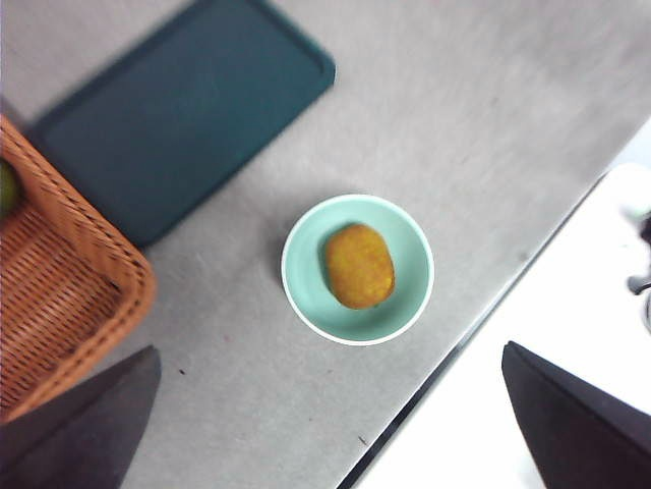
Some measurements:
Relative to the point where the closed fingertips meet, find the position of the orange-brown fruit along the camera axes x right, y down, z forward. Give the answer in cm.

(2.0, -1.3, 25.0)

